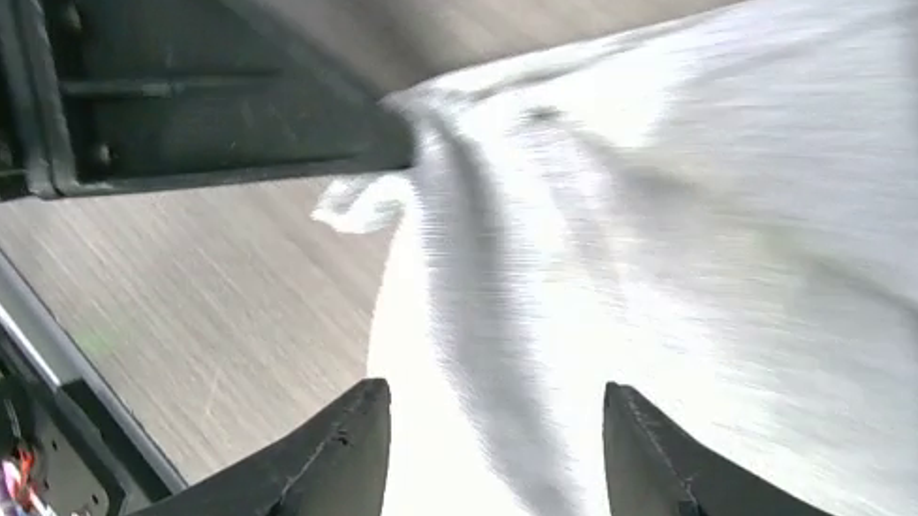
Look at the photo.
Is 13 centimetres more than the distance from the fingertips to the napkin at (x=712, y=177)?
yes
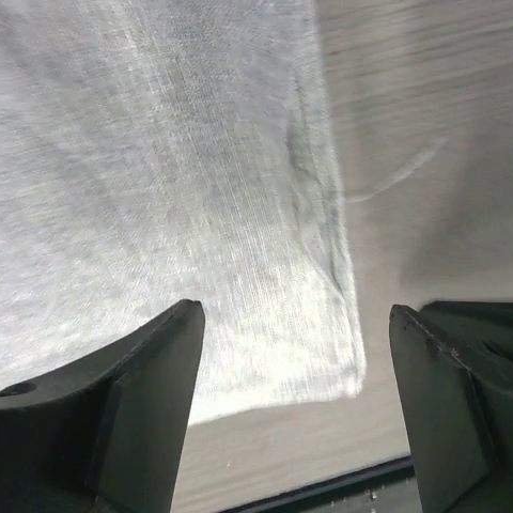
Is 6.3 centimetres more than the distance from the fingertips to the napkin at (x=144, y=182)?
no
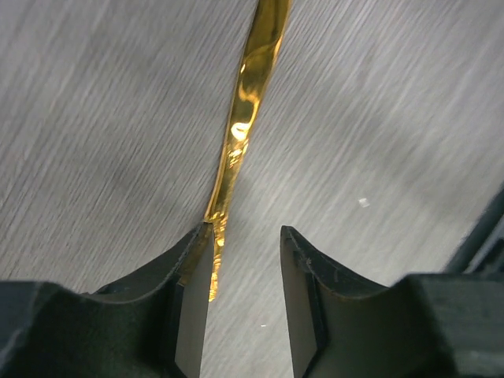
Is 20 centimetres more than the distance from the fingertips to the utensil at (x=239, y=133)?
yes
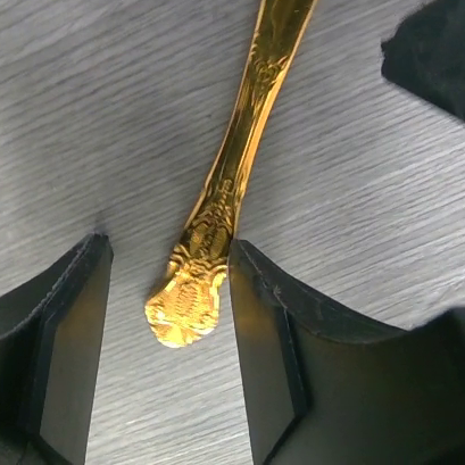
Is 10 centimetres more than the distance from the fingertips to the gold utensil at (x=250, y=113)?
yes
